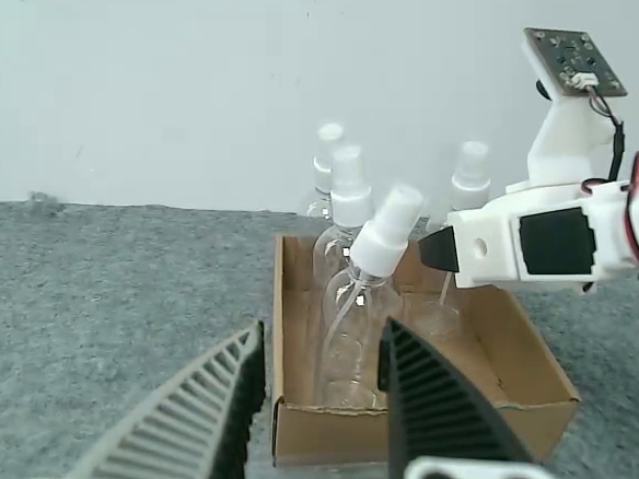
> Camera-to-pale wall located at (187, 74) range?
44 cm
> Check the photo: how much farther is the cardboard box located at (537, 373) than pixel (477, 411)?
20 cm
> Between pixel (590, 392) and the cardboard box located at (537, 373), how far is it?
6 cm
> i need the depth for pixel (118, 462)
8 cm
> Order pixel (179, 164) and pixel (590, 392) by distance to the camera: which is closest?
Pixel (590, 392)
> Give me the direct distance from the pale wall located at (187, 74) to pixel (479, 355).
34 cm
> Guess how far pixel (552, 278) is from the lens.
20 cm
